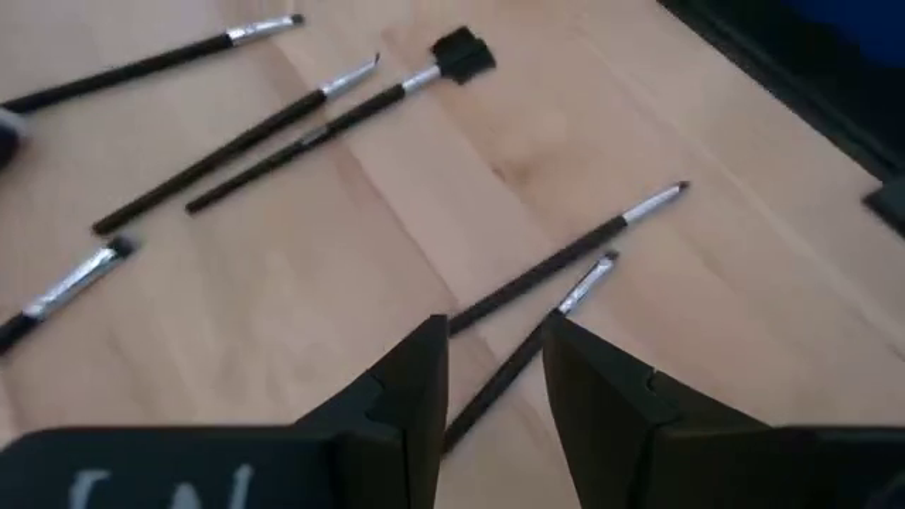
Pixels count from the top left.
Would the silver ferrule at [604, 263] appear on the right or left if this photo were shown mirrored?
Left
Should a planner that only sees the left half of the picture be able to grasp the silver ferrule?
No
